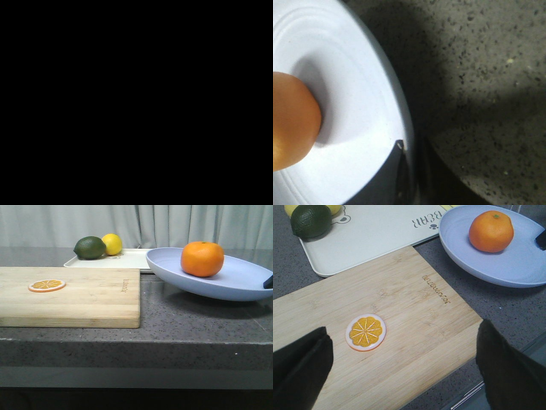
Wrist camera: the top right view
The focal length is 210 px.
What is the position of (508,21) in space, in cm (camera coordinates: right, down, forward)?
(4.5, -3.4, 9.5)

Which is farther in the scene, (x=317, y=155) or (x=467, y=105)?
(x=317, y=155)

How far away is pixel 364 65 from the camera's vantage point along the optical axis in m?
0.14

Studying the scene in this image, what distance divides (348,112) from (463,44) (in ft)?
0.30

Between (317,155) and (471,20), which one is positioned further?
(317,155)

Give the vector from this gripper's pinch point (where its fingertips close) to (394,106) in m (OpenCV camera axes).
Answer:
(-0.011, -0.026, 0.010)

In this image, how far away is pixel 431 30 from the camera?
4.84 inches

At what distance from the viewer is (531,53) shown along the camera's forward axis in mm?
91

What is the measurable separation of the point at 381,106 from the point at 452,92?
1.80 inches

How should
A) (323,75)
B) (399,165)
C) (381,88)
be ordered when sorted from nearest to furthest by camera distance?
(399,165) < (381,88) < (323,75)

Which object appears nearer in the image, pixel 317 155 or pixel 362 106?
pixel 362 106

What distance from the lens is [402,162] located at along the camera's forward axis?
87mm

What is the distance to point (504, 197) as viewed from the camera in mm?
108

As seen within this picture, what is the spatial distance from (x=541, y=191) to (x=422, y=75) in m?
0.08

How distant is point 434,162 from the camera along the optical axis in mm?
86

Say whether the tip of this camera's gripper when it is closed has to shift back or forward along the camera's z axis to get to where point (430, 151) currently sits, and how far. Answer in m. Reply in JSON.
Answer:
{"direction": "back", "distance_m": 0.020}

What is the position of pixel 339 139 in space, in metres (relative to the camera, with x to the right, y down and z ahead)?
(-0.052, 0.032, 0.161)

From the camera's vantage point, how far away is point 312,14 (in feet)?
0.49

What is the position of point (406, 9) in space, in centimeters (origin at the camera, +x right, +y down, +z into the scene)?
(-0.1, -5.5, 13.2)

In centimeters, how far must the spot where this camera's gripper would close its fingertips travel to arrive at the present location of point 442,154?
2.2

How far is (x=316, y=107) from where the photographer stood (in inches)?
6.43

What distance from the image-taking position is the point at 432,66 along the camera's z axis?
12.5 cm

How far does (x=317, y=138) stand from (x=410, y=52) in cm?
10.8

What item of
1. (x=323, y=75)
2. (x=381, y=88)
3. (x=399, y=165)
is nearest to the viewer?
(x=399, y=165)

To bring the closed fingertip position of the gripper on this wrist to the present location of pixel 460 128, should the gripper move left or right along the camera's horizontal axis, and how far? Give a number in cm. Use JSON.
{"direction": "right", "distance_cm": 2.6}

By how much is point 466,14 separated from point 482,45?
0.059 feet

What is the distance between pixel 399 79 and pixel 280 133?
3.34 inches
